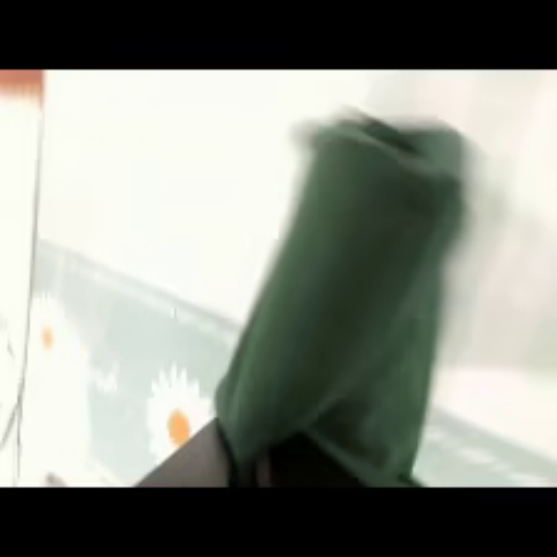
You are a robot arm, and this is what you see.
Nearer to camera: the spot at (x=466, y=351), or the spot at (x=95, y=202)?
spot at (x=466, y=351)
Nearer to camera: the spot at (x=160, y=130), or the spot at (x=366, y=95)?
spot at (x=366, y=95)
Nearer to camera: the spot at (x=220, y=197), or the spot at (x=506, y=205)?
spot at (x=506, y=205)
Work out how far the spot at (x=105, y=287) is from the camera's viewpoint. (in inches) Roughly is fine. Number only.
27
How much is the distance from the spot at (x=506, y=205) to the spot at (x=105, y=287)? (in inches) Roughly is fine. Number only.
19
What's the length of the vector from the spot at (x=366, y=95) to the spot at (x=160, y=130)? (in inches) Roughly is fine. Number only.
10
I want to know how far the spot at (x=95, y=202) is from the spot at (x=466, y=351). (in inches) Roughly is fine. Number only.
19
